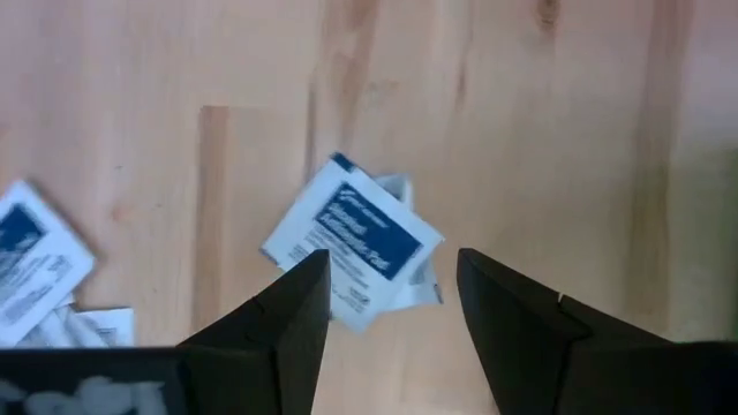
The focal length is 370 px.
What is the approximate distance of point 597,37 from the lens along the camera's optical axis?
0.434 feet

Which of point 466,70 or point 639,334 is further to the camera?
point 466,70

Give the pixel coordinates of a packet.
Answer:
(351,235)

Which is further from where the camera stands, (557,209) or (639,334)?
(557,209)

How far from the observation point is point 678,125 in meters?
0.132

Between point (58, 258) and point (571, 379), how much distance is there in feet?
0.604

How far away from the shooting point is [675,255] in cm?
13.4

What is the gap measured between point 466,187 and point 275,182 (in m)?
0.073

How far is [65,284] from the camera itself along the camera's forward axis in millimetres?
152

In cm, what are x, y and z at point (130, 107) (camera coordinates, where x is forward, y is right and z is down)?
(15.0, -9.4, -4.0)

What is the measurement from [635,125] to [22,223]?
242 mm

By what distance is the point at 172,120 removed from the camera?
149 millimetres

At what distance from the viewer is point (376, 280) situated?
0.141m

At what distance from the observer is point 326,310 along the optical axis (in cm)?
9.7

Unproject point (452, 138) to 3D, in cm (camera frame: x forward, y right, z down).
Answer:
(13.9, 3.2, -2.5)

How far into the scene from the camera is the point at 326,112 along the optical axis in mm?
143
